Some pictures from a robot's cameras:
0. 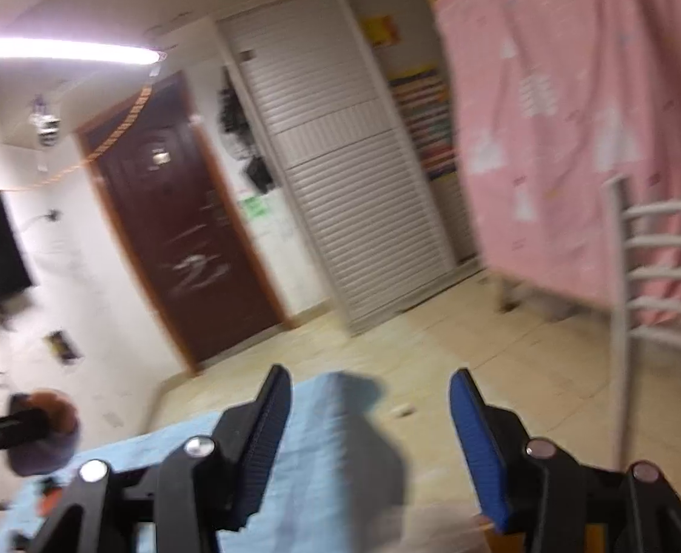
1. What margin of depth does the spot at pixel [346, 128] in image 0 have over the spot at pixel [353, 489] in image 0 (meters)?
1.7 m.
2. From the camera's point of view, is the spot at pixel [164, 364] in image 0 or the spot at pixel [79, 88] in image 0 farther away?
The spot at pixel [164, 364] in image 0.
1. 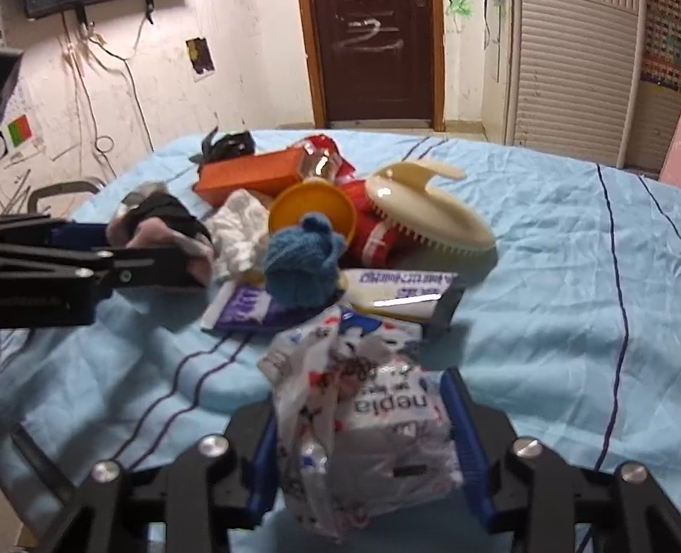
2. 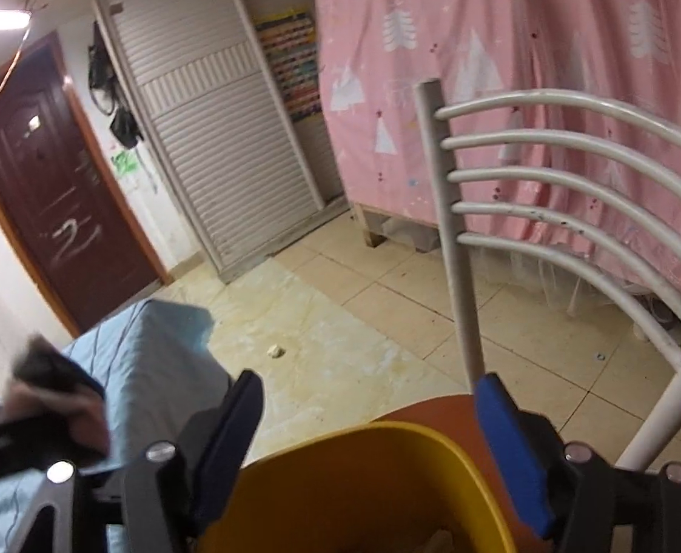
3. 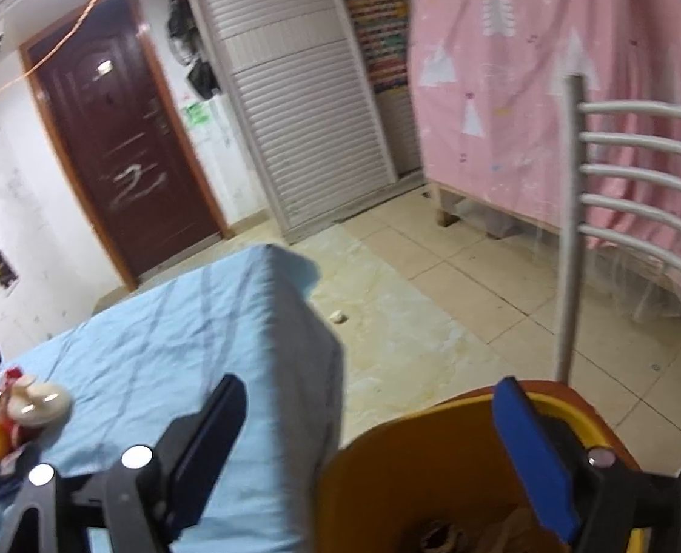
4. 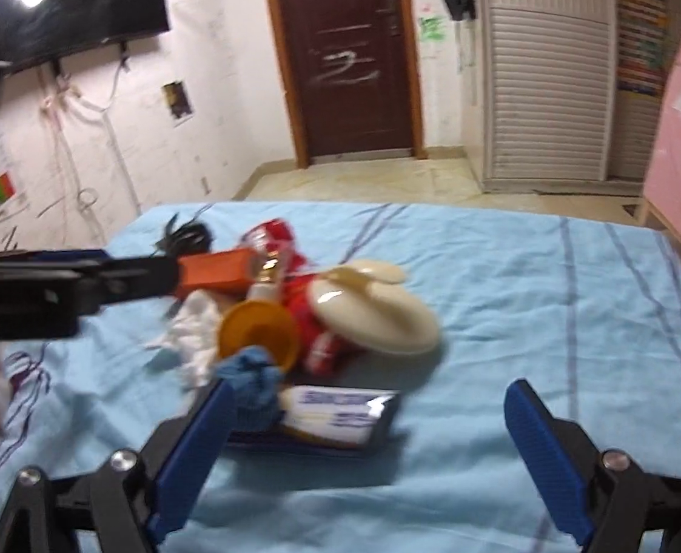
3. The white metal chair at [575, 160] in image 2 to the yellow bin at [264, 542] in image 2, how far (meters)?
1.1 m.
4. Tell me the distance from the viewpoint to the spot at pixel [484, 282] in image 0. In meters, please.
2.1 m.
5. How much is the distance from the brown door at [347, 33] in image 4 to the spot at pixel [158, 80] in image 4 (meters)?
1.3 m.
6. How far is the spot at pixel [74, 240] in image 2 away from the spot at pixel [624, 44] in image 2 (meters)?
2.9 m.
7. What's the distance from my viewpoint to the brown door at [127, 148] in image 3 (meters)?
2.1 m.
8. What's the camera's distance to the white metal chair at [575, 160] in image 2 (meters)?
0.8 m.
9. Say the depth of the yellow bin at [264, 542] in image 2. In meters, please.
0.3 m.
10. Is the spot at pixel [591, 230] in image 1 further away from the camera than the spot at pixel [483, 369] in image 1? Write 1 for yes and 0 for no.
1
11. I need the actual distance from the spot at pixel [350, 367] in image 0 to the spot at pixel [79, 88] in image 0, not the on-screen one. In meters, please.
2.4 m.
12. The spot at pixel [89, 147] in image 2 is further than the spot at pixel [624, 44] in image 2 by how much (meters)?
1.4 m.
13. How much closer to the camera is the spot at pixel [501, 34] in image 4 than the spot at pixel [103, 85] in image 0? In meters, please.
0.5 m.
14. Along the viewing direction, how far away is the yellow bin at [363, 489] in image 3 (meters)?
0.3 m.
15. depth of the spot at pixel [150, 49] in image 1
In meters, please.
1.2 m.
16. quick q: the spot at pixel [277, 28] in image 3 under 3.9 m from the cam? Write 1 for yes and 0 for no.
1
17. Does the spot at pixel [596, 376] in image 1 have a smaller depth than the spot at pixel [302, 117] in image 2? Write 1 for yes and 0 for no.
1
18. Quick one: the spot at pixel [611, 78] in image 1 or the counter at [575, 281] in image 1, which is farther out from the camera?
The spot at pixel [611, 78] in image 1.
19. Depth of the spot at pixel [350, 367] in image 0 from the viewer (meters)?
1.9 m.
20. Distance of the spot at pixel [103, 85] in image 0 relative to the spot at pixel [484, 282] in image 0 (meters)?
2.8 m.
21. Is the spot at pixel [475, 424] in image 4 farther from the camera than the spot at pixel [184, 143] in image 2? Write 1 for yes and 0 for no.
0
